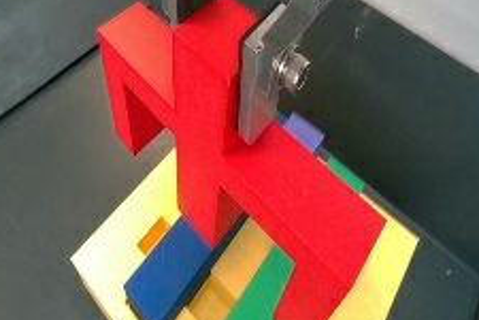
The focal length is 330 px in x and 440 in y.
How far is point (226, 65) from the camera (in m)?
0.122
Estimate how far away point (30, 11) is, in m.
0.461
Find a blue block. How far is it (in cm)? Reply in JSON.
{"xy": [182, 261], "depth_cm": 27.0}
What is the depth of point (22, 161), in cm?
41.1
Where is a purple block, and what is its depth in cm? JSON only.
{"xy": [309, 137], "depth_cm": 27.1}
